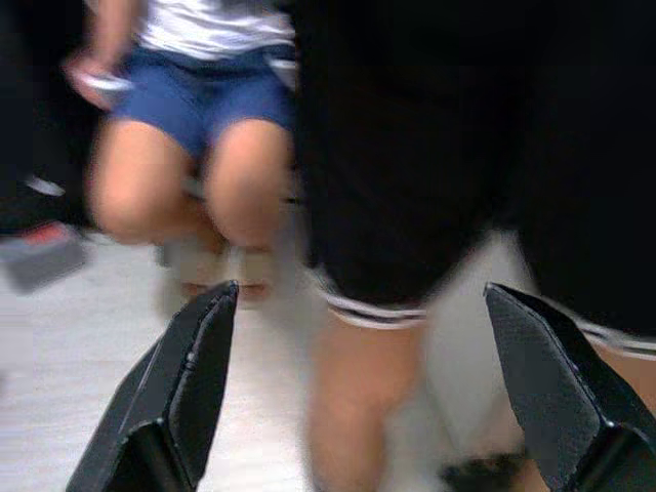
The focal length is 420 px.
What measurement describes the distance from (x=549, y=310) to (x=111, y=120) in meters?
0.873

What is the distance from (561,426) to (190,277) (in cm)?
103.0

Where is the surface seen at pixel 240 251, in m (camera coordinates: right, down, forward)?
(-0.227, 0.028, 1.084)

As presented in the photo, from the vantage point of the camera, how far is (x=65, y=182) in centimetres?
107.2

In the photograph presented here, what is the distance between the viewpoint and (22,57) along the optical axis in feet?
2.918

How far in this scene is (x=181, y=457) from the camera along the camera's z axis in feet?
0.232

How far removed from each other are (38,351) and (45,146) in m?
0.481

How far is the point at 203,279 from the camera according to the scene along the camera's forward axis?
1.028 m

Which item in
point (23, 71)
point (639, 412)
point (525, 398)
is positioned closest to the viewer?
point (639, 412)

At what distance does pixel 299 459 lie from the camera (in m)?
0.775

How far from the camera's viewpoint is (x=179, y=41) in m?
0.840

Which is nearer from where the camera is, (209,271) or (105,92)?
(105,92)

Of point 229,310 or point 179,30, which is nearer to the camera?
point 229,310

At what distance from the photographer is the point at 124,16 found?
2.742 ft

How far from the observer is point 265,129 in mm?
784

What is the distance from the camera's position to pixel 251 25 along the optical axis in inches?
33.42

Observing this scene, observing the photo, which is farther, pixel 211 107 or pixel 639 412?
pixel 211 107

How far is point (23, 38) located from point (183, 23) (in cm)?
37.1

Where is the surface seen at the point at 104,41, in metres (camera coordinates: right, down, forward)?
(-0.451, -0.403, 0.835)

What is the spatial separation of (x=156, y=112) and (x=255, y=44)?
250mm

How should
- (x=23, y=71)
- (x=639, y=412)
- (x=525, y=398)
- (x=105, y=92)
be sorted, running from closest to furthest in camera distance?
1. (x=639, y=412)
2. (x=525, y=398)
3. (x=105, y=92)
4. (x=23, y=71)

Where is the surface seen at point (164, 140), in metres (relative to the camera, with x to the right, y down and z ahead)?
(-0.308, -0.190, 0.783)

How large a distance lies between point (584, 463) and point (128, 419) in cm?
7.6
